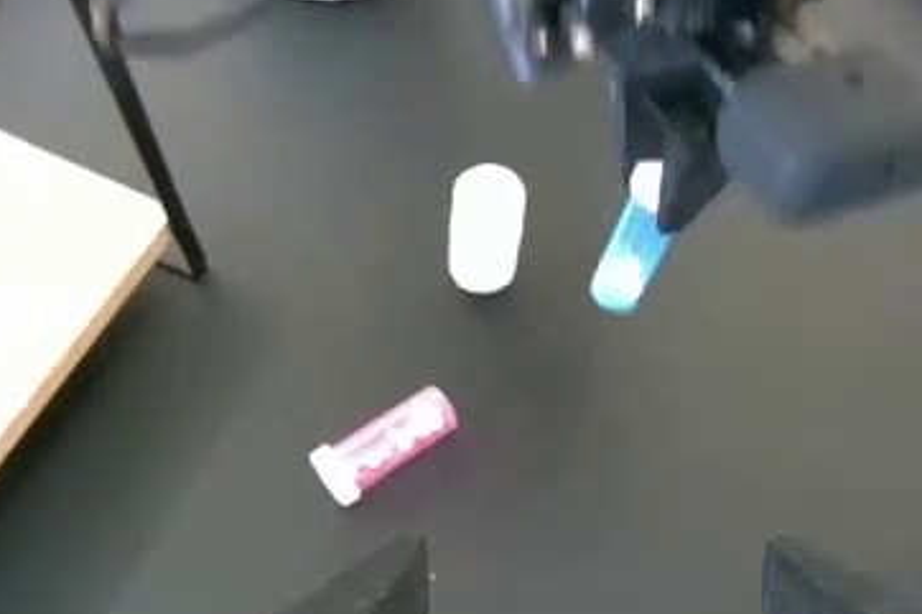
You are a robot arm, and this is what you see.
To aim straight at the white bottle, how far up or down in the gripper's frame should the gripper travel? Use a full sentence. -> Viewed through the wrist-mounted camera, the white bottle is displaced vertically from the gripper's boresight by 14 mm up.
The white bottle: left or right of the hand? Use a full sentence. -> To reach the white bottle, the hand has to go left.
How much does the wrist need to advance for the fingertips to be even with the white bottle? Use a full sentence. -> Measured along the approach axis, the fingertips are short of the white bottle by 280 mm.
